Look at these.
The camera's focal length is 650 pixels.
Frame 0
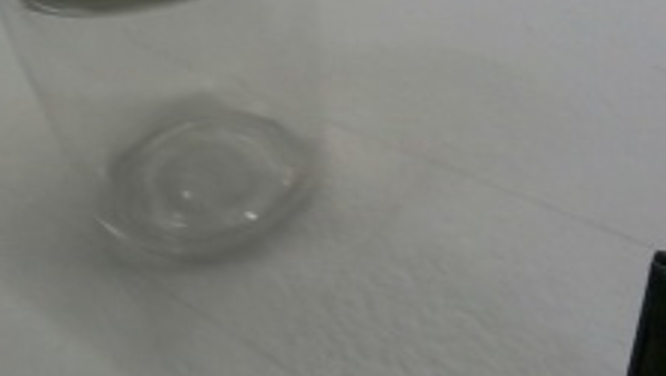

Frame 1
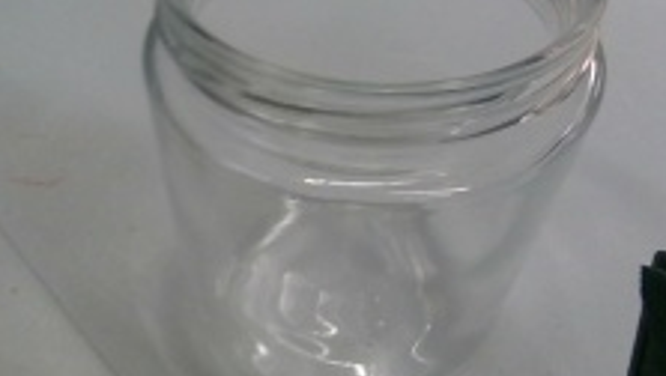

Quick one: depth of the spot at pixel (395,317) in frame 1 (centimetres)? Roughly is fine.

19

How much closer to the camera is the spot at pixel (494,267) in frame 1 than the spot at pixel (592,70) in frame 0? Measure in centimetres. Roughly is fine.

6

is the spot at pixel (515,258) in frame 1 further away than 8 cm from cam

Yes.

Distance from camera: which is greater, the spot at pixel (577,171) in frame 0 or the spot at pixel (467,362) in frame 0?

spot at pixel (577,171) in frame 0

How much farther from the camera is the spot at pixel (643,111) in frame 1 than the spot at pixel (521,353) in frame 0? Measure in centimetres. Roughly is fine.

8

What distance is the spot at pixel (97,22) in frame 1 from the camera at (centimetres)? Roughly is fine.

28

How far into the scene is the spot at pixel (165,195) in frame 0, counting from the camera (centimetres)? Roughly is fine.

22

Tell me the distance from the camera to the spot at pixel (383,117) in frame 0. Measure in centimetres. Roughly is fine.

25

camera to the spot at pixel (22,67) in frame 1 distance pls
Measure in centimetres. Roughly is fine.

26

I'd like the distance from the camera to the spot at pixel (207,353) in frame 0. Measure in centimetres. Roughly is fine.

18

